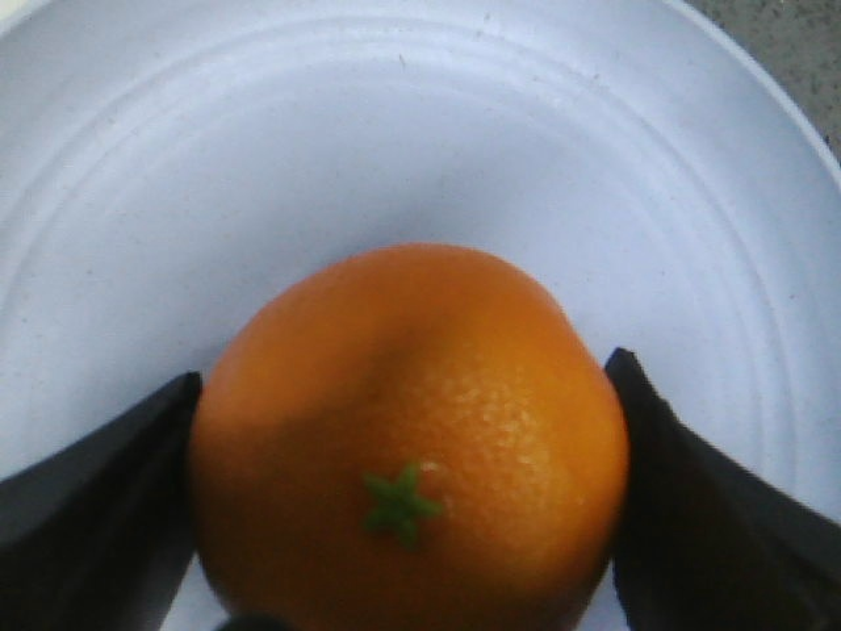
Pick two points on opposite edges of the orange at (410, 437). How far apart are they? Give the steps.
Real size ~ 6.4 cm
Opposite edges: (192, 437), (626, 437)
Size in the image = 626 - 192 = 434 px
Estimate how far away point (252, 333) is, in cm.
10.0
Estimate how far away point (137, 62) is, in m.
0.154
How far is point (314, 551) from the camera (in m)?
0.081
